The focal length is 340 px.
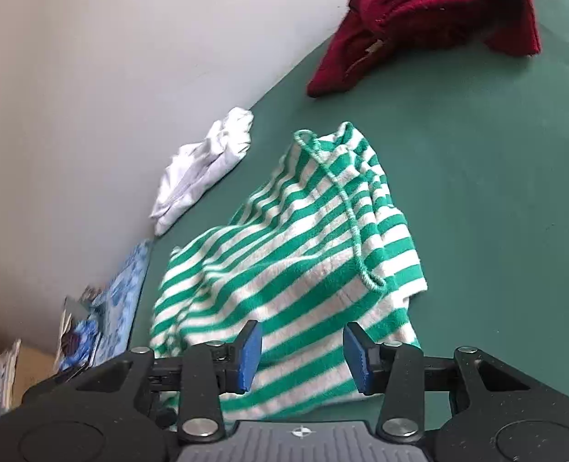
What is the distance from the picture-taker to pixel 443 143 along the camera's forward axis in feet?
0.791

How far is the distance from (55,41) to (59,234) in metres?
0.559

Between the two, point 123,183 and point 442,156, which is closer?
point 442,156

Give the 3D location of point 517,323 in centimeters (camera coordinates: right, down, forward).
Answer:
(12.6, 4.9, 14.7)

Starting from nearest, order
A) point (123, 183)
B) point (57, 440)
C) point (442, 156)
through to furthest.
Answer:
point (57, 440) < point (442, 156) < point (123, 183)

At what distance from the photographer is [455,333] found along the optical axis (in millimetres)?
172

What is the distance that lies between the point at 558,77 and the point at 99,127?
77.4 centimetres

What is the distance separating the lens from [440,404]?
140mm

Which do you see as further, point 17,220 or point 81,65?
point 17,220

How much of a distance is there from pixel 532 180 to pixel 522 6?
0.165 m

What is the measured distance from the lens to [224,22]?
0.522 metres

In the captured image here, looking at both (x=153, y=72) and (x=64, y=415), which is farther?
(x=153, y=72)

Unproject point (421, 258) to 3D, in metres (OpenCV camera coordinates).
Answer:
(0.091, 0.018, 0.214)

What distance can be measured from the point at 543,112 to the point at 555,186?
0.220 ft

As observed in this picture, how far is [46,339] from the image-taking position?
4.154 feet

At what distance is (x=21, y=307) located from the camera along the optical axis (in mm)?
1081

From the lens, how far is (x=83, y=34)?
487 millimetres

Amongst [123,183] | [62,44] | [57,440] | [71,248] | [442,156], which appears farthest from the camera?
[71,248]

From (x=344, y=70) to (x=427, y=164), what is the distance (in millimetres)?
205

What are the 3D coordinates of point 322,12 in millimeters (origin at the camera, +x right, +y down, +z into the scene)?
(61, -397, 518)

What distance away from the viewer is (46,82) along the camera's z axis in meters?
0.536

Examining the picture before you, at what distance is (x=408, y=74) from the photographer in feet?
1.035

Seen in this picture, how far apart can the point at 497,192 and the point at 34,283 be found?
1.331 meters
